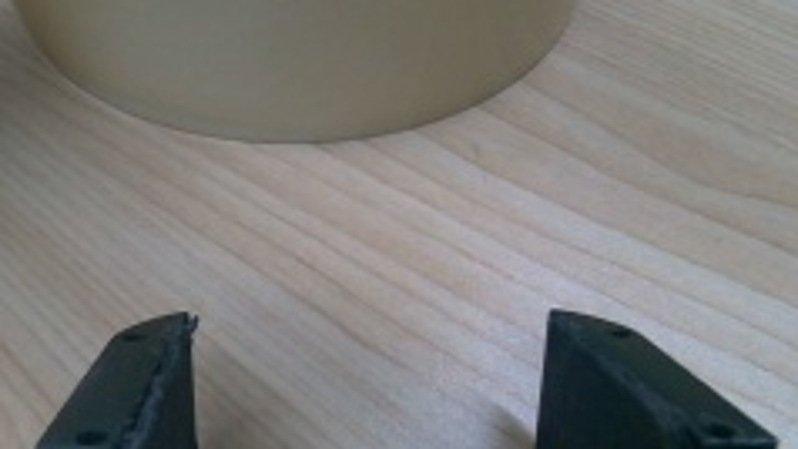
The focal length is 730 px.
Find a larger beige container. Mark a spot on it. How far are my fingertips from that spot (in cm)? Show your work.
Where the fingertips would meet: at (365, 357), depth ≈ 11.2 cm
Larger beige container: at (256, 25), depth ≈ 12.1 cm
Forward = object depth − fingertip depth = 12.1 − 11.2 = 0.9 cm
Right of the fingertips ≈ -1.7 cm
Down from the fingertips ≈ -5.5 cm
Distance = √(forward² + right² + down²) = √(0.9² + (-1.7)² + (-5.5)²) = 5.8 cm
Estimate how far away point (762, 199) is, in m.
0.136
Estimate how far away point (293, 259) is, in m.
0.128
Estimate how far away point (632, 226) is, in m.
0.132
